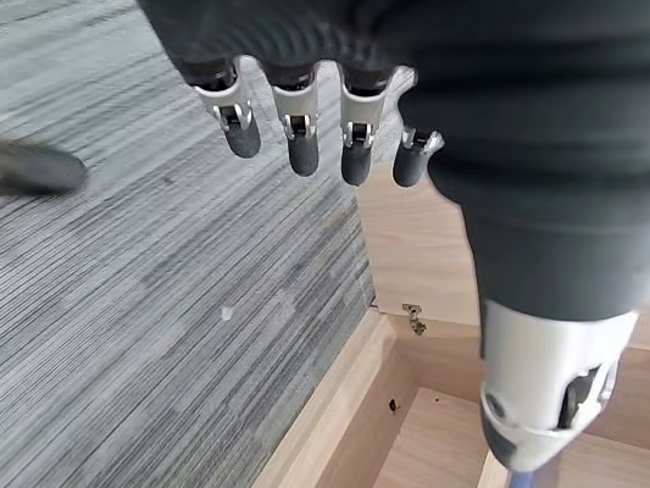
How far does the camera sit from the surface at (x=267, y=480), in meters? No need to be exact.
0.73
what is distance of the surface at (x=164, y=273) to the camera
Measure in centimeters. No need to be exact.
62
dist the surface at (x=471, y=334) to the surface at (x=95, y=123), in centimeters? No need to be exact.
82
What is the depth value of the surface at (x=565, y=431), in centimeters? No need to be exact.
8
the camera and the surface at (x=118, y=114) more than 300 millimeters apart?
Yes
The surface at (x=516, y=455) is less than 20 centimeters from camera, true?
Yes
